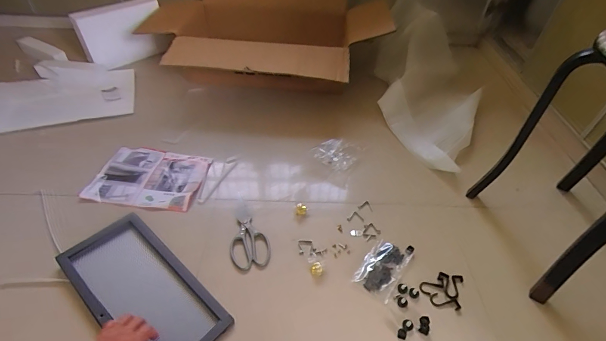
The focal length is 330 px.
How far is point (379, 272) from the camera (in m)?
0.729
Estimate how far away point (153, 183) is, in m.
0.878
